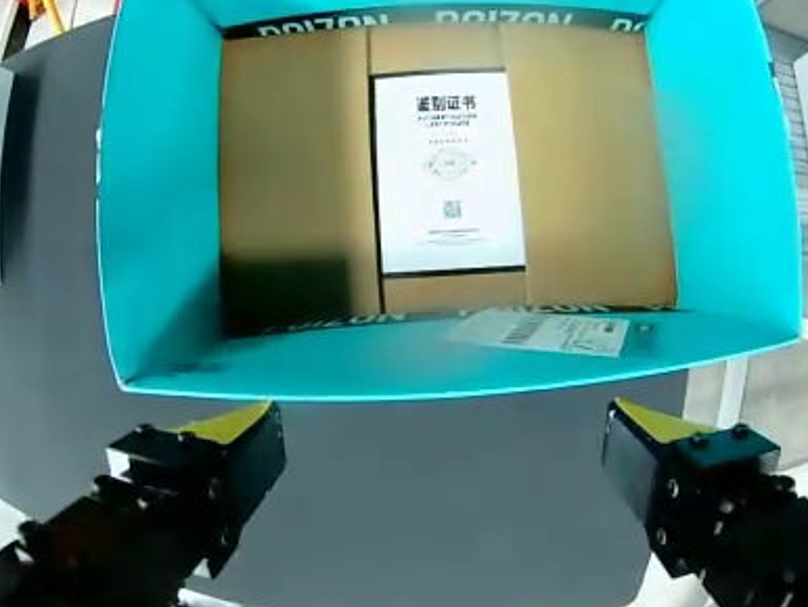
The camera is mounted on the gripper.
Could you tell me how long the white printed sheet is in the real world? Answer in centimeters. 16.7cm
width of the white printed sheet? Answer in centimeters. 11.4cm
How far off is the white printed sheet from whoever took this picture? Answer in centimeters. 34.8cm
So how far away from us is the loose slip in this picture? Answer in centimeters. 26.8cm
